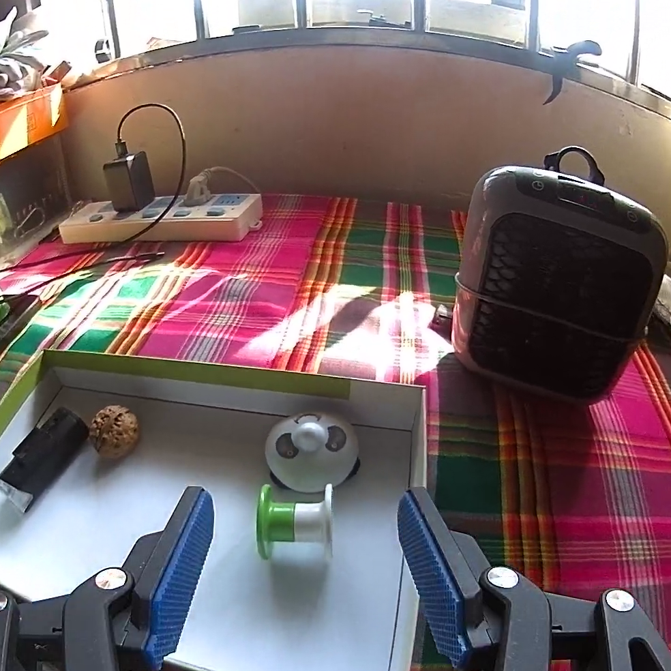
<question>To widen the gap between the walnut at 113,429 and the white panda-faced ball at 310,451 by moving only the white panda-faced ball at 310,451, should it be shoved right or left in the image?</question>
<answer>right</answer>
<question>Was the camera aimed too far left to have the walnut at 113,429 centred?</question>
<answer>no</answer>
